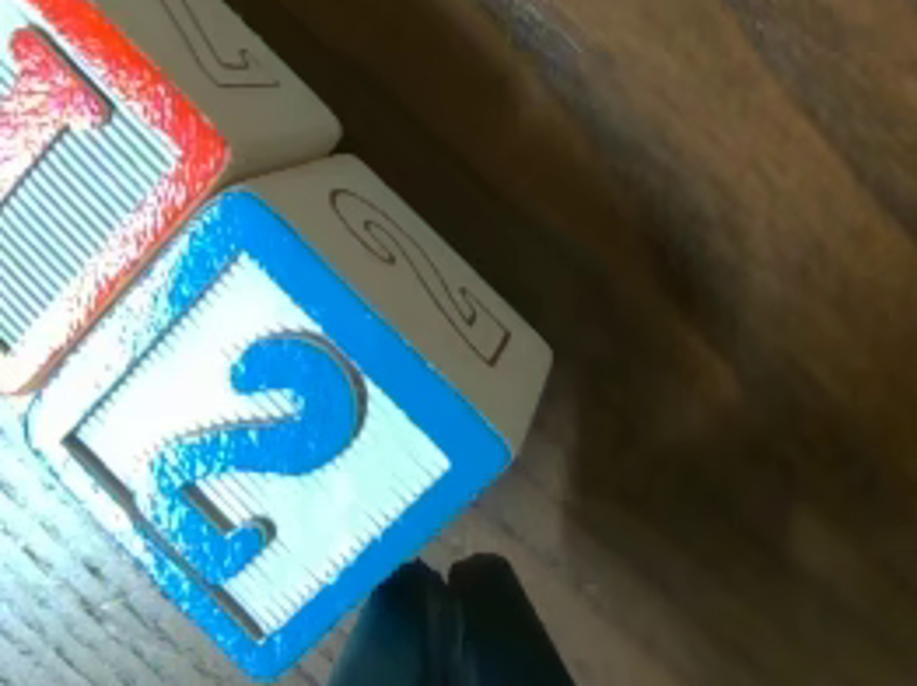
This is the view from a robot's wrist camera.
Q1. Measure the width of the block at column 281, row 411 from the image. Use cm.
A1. My estimate is 3.6cm.

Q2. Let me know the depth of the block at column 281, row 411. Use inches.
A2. Close to 3.3in.

